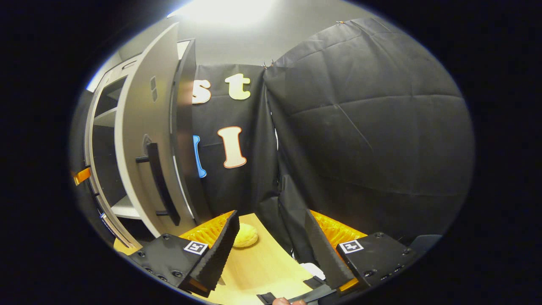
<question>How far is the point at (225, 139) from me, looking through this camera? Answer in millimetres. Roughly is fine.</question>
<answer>It's 888 millimeters away.</answer>
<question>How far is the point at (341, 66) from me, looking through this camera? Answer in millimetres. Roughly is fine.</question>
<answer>It's 410 millimeters away.</answer>
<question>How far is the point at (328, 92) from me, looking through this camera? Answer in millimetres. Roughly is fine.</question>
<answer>It's 517 millimeters away.</answer>
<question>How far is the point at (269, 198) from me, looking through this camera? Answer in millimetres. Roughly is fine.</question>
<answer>It's 1039 millimeters away.</answer>
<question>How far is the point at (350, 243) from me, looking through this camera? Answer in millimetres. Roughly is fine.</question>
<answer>It's 61 millimeters away.</answer>
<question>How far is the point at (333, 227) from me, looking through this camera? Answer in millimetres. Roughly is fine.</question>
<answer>It's 96 millimeters away.</answer>
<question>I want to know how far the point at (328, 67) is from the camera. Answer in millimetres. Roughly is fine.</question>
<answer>Approximately 472 millimeters.</answer>
